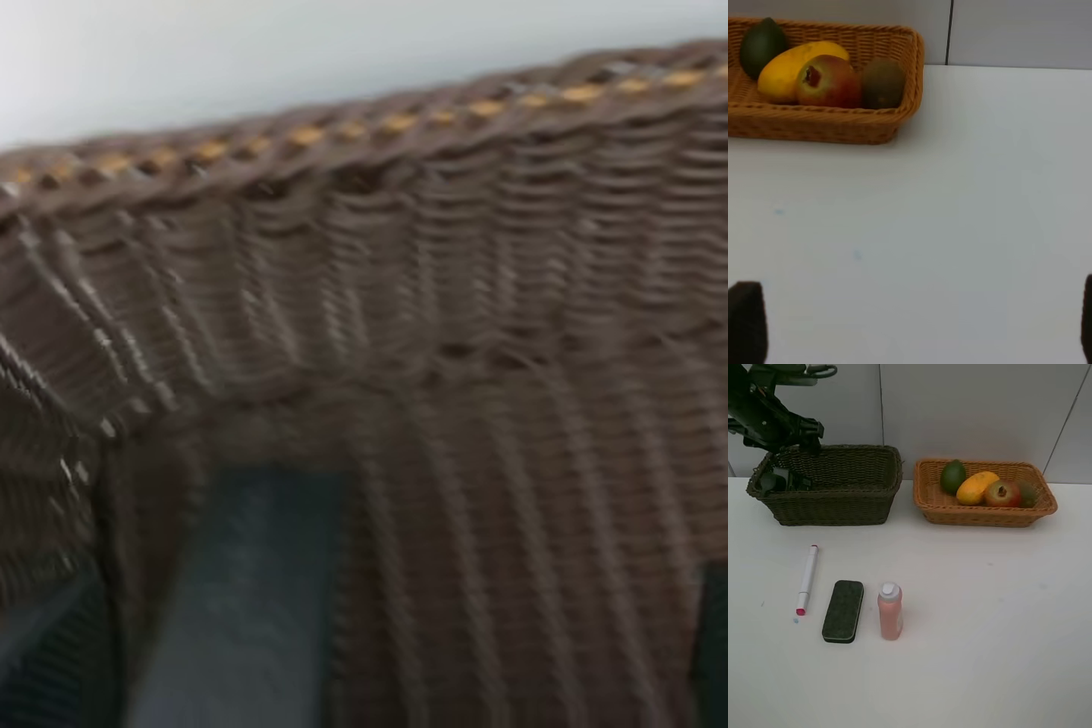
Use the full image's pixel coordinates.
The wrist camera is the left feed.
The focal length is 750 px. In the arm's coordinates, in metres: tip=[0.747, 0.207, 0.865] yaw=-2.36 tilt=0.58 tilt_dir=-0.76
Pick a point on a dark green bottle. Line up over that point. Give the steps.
Dark green bottle: at (249, 594)
Where the gripper would land: (384, 545)
Gap right in the picture ≈ -0.028 m
Gap up in the picture ≈ -0.006 m
Picture right, in the arm's axes = (cos(yaw), sin(yaw)) = (cos(-2.36), sin(-2.36)) = (-0.710, -0.704)
Picture up, in the arm's axes = (-sin(yaw), cos(yaw)) = (0.704, -0.710)
Move = gap right * picture right + gap up * picture up = -0.028 * (-0.710, -0.704) + (-0.006) * (0.704, -0.710) = (0.016, 0.024) m
New position = tip + move = (0.747, 0.207) + (0.016, 0.024) = (0.763, 0.231) m
Length of the move = sqrt(0.016^2 + 0.024^2) = 0.029 m
Lined up before the move (within 0.02 m)? 0.029 >= 0.02, so no
